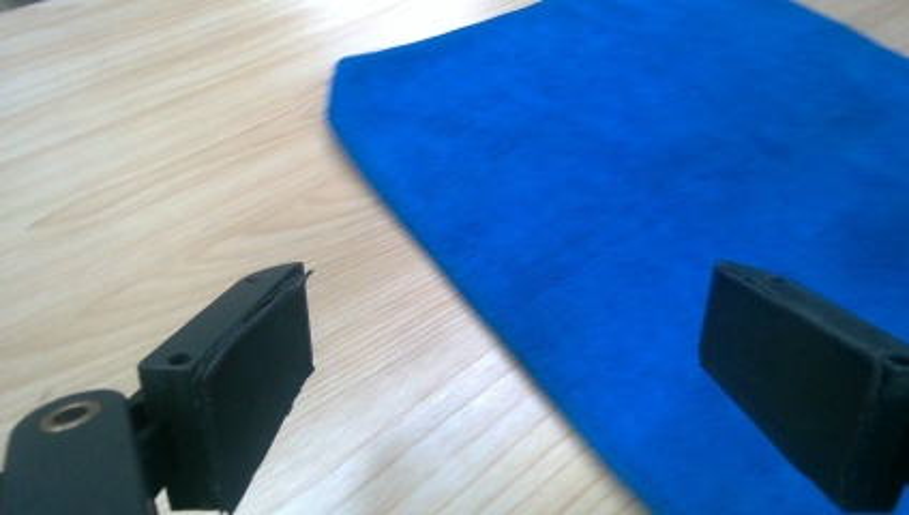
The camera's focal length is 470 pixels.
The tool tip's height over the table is 0.063 m.
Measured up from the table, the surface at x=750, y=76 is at 0.000 m.
